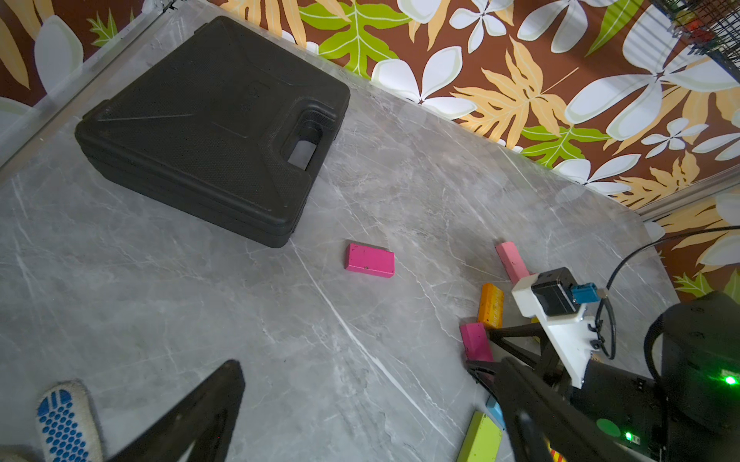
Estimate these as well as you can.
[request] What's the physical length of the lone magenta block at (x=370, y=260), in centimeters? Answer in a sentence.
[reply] I'd guess 6.4 centimetres.
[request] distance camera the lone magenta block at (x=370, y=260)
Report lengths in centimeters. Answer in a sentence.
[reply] Its depth is about 31.5 centimetres.
